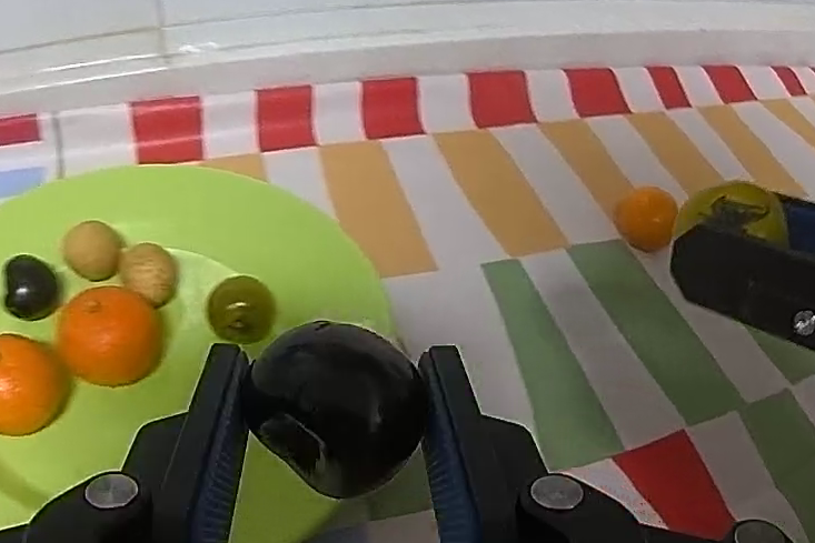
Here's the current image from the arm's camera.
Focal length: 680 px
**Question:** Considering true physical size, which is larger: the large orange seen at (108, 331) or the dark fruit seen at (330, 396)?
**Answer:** the large orange

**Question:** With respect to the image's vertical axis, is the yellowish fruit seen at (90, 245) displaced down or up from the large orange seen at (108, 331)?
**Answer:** up

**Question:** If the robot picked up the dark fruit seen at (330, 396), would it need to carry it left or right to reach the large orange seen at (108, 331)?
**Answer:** left

